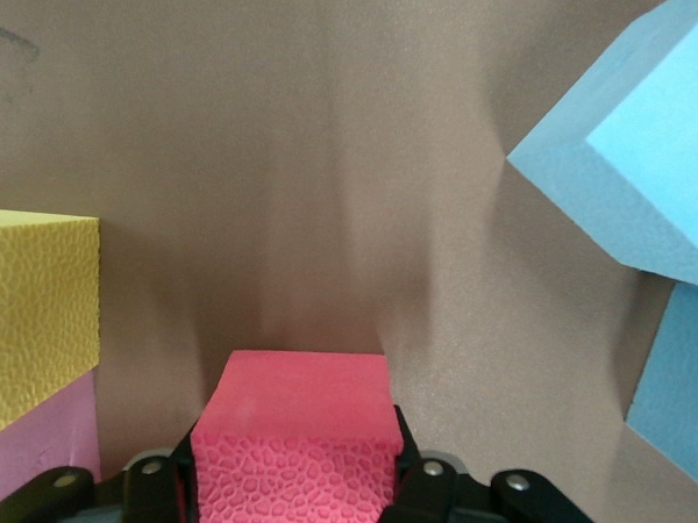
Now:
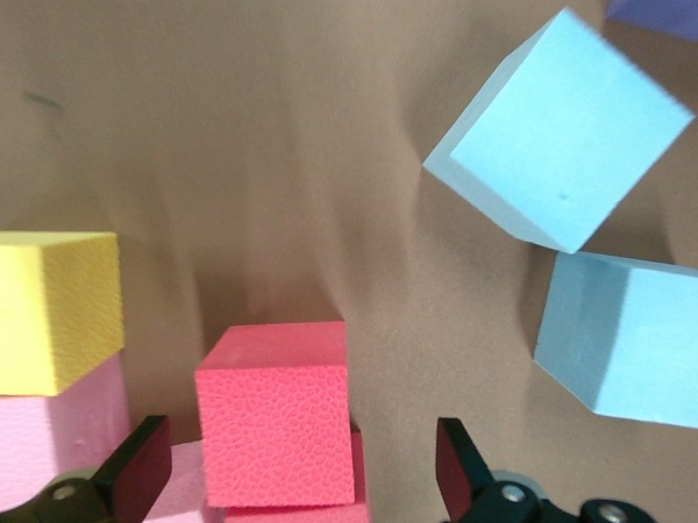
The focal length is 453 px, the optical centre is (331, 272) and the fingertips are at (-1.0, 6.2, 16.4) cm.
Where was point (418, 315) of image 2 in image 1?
[480, 354]
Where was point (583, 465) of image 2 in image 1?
out of view
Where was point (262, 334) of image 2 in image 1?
[279, 368]
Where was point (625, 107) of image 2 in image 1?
out of view
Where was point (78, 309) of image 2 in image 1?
[32, 318]
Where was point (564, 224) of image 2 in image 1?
out of view
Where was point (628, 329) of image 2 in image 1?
out of view
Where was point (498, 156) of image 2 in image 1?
[660, 145]
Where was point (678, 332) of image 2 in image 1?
out of view
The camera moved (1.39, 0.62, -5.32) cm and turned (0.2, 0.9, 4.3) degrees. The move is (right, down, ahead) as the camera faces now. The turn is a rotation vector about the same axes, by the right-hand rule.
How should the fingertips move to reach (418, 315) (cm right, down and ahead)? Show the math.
Match in image 1: (480, 354)
Lens distortion: small
Without the rotation = (480, 354) rotated by (-0.2, -0.9, -4.3) degrees = (478, 344)
Shift in x = 478 - 418 = 60 px
Pixels from centre = 478 - 331 = 147 px
Depth = (focal length × move right - pixels from centre × move ahead) / shift = (453 × 1.39 - 147 × (-5.32)) / 60 = (629.67 - (-782.04)) / 60 = 1411.71 / 60 = 23.5 cm
Right of the camera = (x - centre x) × depth / focal length = (418 - 331) × 23.5 / 453 = 4.5 cm
Down from the camera = (y - centre y) × depth / focal length = (315 - 272) × 23.5 / 453 = 2.2 cm
From the fingertips = (right, down, depth) - fingertips = (4.5, 2.2, 23.5) - (-1.0, 6.2, 16.4) = (5.5, -4.0, 7.1) cm
Between the fingers? no
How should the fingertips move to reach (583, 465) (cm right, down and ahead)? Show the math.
Match in image 1: out of view, so can't triangulate
Depth ≈ 24.3 cm
Right of the camera ≈ 13.7 cm
Down from the camera ≈ 10.5 cm
From the fingertips = (right, down, depth) - fingertips = (13.7, 10.5, 24.3) - (-1.0, 6.2, 16.4) = (14.7, 4.3, 7.9) cm
Between the fingers? no
